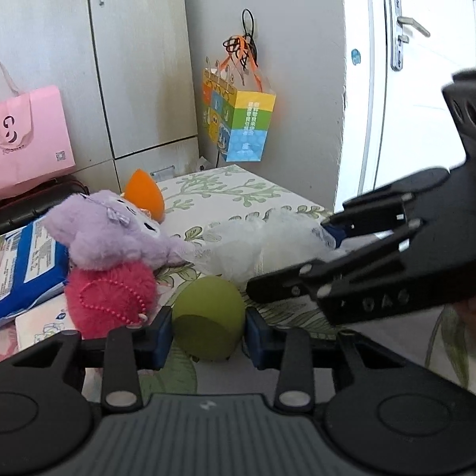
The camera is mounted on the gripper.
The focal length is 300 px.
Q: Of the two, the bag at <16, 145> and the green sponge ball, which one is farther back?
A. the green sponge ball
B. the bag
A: B. the bag
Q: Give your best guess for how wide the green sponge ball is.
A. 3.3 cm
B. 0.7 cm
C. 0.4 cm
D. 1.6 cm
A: A. 3.3 cm
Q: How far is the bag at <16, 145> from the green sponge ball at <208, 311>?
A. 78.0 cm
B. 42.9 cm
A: A. 78.0 cm
